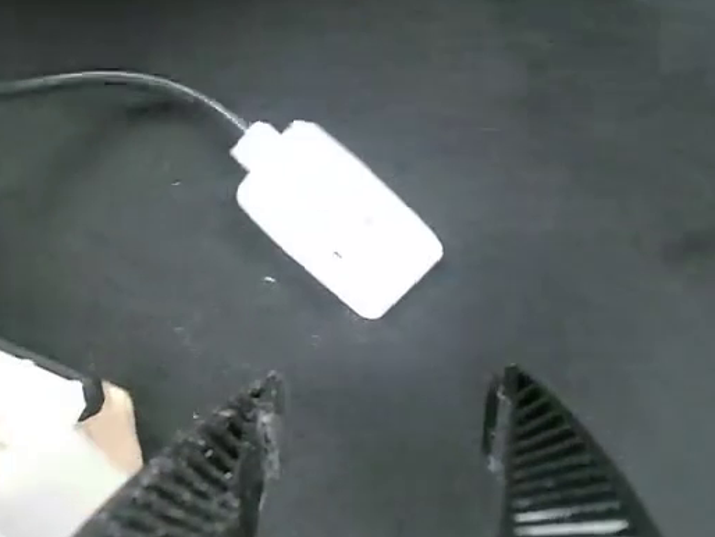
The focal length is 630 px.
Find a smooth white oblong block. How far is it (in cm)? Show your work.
Position in the image: (338, 219)
Edges: (244, 132), (409, 289)
Size in pixels = √((409 - 244)² + (289 - 132)²) = 228 px
Actual size ≈ 6.7 cm
Depth = focal length · actual size / size in pixels = 630 · 6.7 / 228 = 18.5 cm
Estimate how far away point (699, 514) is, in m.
0.241
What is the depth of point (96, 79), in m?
0.165
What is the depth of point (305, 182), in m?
0.177
